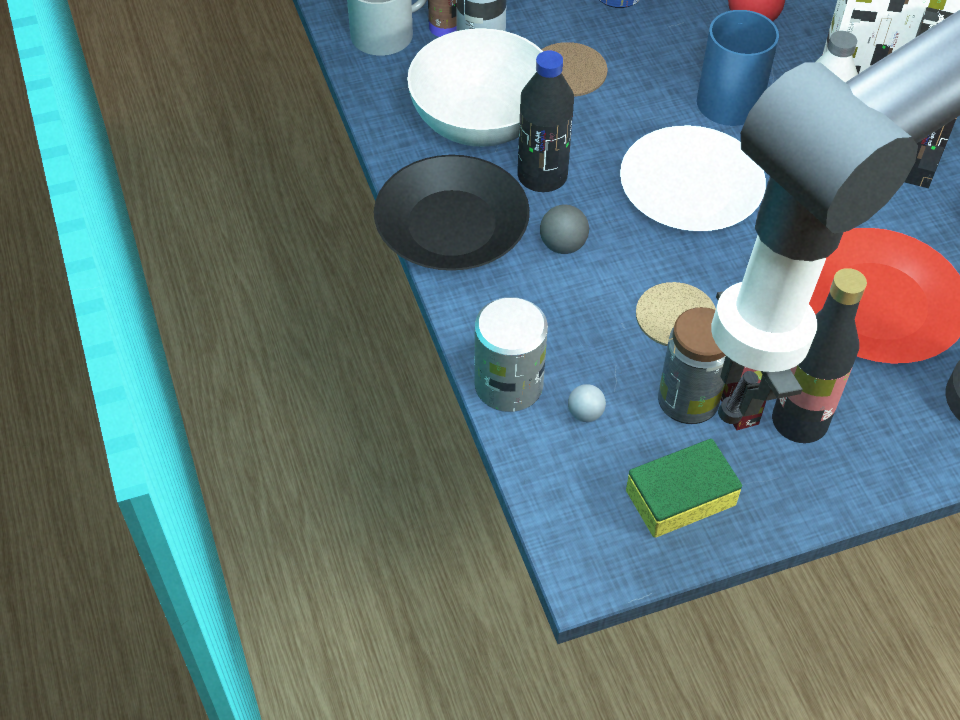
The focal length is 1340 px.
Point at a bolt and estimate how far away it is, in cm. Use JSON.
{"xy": [733, 403], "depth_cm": 99.9}
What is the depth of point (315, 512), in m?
2.21
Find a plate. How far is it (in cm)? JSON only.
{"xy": [897, 295], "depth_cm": 151.8}
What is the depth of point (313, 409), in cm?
233.2
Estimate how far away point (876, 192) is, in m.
0.82
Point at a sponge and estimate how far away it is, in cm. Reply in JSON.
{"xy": [683, 487], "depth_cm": 132.7}
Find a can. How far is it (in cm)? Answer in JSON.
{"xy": [510, 354], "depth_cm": 133.8}
